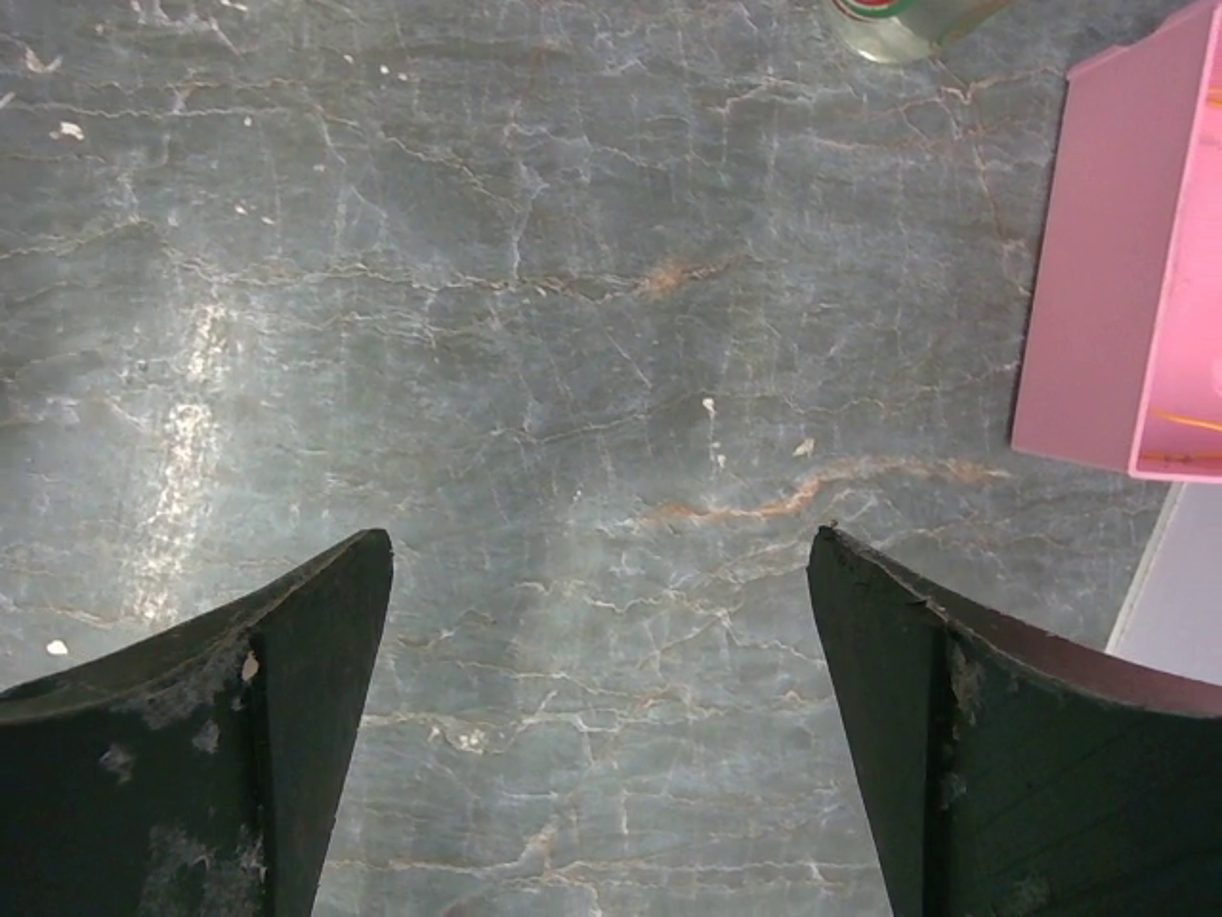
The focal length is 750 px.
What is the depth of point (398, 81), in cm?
28.7
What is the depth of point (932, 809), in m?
0.10
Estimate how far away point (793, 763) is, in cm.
35.4
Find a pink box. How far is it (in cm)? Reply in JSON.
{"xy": [1121, 363], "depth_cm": 27.6}
